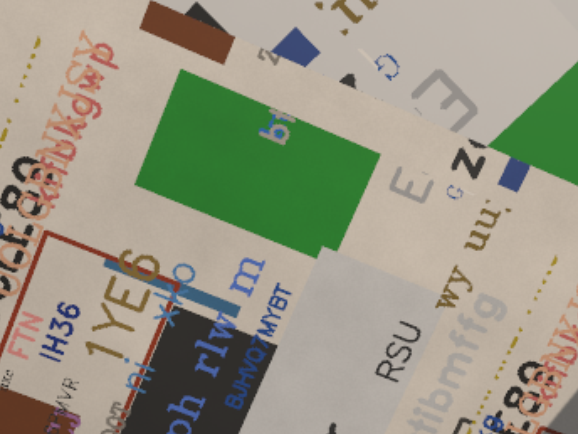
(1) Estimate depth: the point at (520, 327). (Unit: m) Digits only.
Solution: 0.277
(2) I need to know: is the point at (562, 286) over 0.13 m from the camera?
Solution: Yes.
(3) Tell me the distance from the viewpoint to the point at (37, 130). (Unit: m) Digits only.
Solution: 0.268
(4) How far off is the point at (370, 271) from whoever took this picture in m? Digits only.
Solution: 0.274
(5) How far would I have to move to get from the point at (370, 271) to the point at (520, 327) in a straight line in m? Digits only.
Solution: 0.054
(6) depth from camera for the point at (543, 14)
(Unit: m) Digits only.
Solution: 0.249
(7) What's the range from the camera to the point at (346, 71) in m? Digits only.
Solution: 0.257
